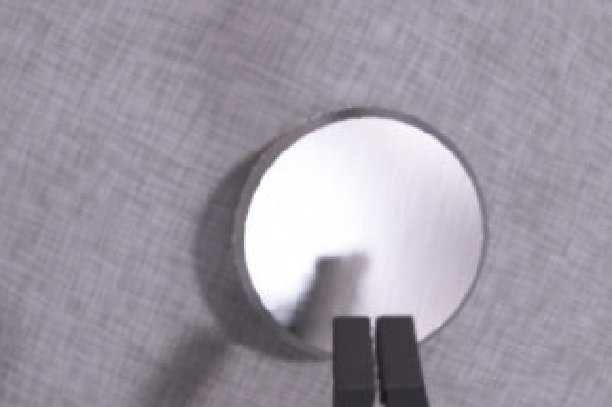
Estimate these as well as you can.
In the gripper's forward direction, the gap from the tips to the can measures five centimetres.
Compared with the fingertips, the spot at pixel (273,46) sits off to the side by three centimetres to the left.
Along the tool axis, the spot at pixel (605,159) sits beyond the tool tip by ten centimetres.
The axial distance from the jaws to the spot at pixel (273,46) is eleven centimetres.
